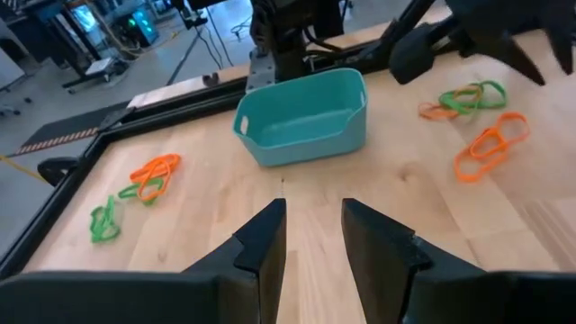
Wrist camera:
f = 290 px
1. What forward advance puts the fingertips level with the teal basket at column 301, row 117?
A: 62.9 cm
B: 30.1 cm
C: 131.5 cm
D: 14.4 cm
B
